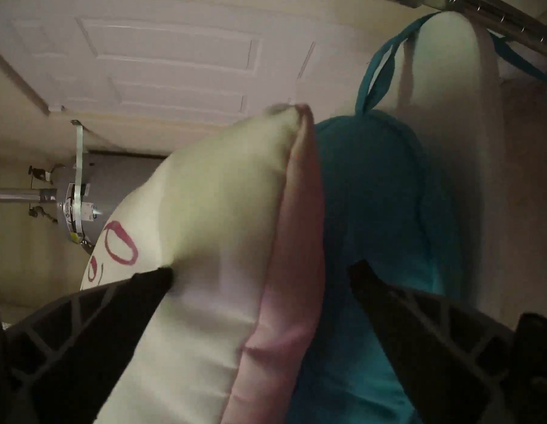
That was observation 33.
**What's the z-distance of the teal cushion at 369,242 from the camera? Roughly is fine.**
143mm

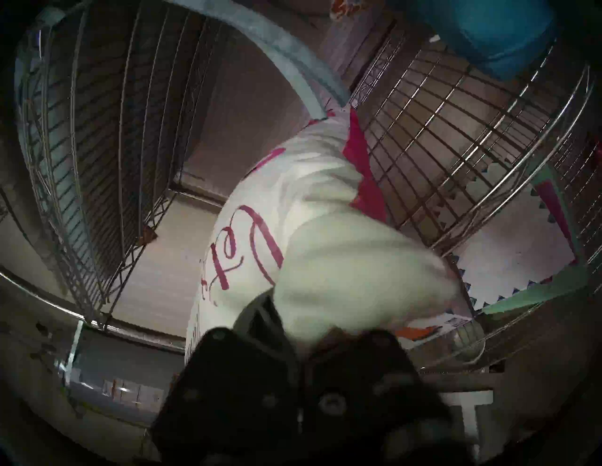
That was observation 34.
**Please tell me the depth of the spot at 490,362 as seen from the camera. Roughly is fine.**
681mm

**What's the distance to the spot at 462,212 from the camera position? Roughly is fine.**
521mm

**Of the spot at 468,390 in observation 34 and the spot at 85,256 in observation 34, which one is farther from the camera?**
the spot at 468,390 in observation 34

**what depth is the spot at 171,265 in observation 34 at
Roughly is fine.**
1068mm

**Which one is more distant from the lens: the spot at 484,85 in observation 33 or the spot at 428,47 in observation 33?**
the spot at 428,47 in observation 33

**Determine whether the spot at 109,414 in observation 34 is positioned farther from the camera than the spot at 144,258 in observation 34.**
yes

